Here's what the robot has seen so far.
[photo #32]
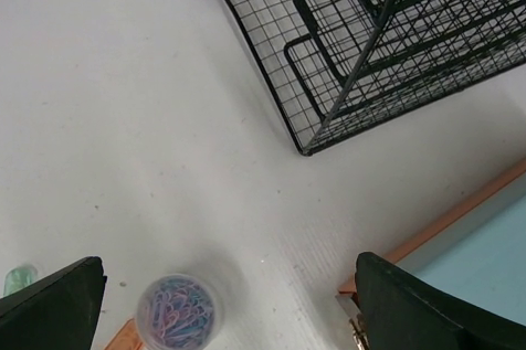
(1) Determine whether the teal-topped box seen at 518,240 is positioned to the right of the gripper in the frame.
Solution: yes
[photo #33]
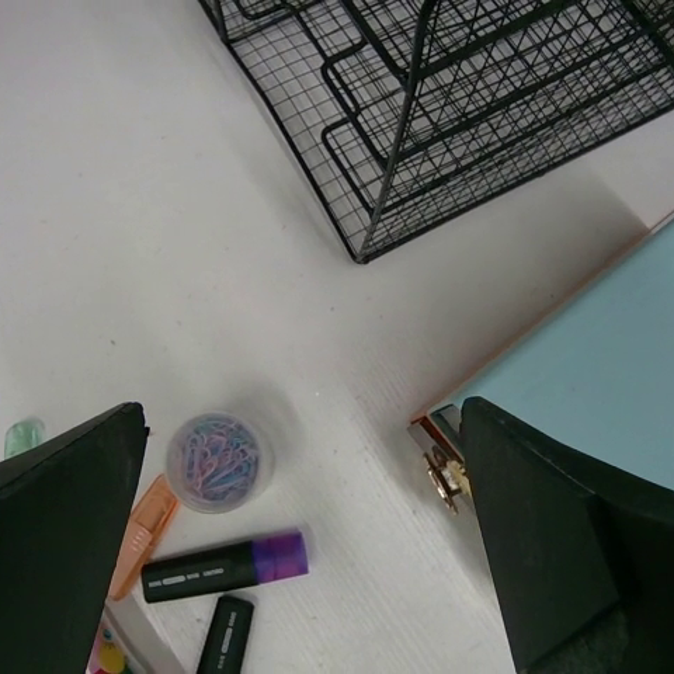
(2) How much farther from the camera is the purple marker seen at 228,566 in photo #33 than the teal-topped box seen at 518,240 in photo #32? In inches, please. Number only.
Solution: 5.1
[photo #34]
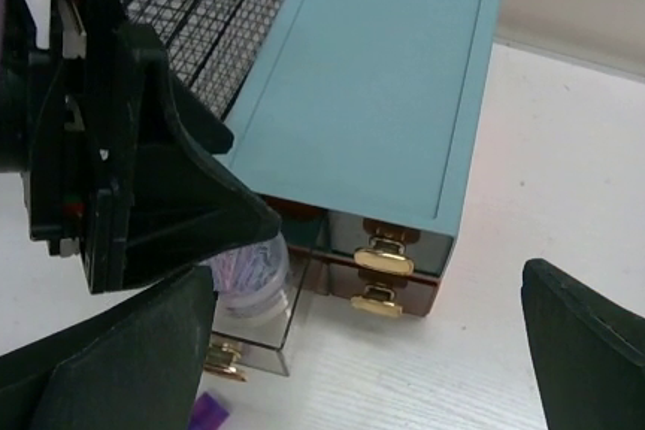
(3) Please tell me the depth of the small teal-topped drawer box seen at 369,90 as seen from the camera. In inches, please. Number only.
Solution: 16.1
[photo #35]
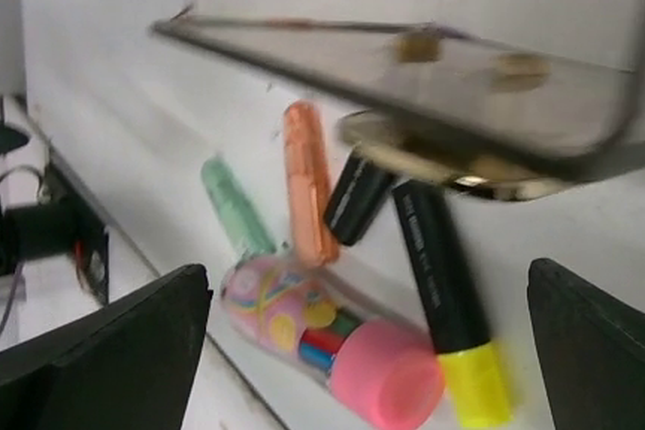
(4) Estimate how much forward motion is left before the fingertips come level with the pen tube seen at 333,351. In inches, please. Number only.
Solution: 1.4
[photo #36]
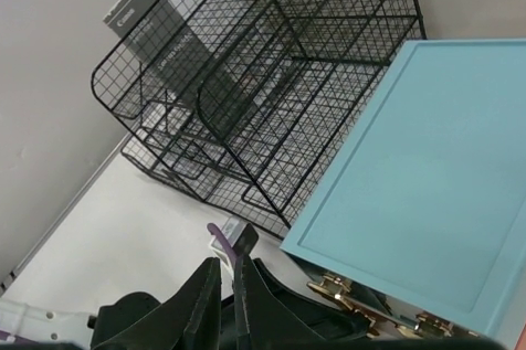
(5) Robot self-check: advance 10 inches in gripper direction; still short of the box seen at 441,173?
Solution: no
